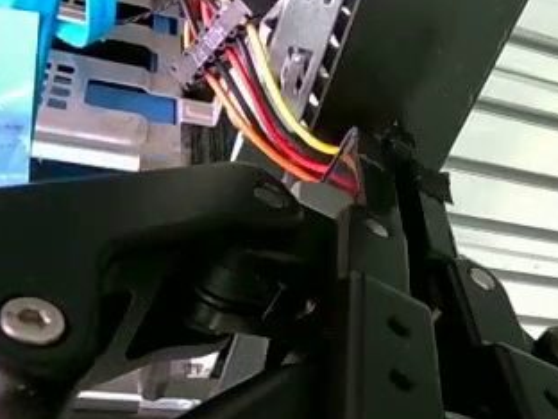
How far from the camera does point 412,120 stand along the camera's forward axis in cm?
16.2

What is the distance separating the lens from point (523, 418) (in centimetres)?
8.7

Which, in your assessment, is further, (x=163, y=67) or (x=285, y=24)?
(x=163, y=67)

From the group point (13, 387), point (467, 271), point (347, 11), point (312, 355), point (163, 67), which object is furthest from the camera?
point (163, 67)

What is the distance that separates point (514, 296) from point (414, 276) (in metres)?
0.382

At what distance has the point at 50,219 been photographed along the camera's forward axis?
3.45 inches

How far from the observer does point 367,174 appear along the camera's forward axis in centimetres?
13.6

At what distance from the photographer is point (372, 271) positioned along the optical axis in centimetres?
10.7

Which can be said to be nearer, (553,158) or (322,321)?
(322,321)

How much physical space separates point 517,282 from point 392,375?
0.413 meters

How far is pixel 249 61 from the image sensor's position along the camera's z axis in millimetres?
150

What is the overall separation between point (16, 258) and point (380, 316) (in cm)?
4.4

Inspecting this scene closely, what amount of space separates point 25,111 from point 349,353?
72mm

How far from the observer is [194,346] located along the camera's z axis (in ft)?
0.371

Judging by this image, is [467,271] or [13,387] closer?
[13,387]

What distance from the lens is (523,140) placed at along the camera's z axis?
0.389 meters

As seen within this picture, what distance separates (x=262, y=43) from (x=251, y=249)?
0.060 m

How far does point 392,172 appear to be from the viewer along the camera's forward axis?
143 mm

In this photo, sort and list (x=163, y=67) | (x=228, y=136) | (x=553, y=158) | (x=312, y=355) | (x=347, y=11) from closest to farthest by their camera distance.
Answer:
(x=312, y=355) → (x=347, y=11) → (x=228, y=136) → (x=163, y=67) → (x=553, y=158)

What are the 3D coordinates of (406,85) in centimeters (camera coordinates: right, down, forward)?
(2.8, -2.7, 15.6)

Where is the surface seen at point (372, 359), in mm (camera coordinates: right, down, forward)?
(11, 18, 84)

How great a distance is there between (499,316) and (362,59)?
6.4 cm

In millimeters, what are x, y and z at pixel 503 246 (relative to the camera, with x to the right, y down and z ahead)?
(144, 23, 443)
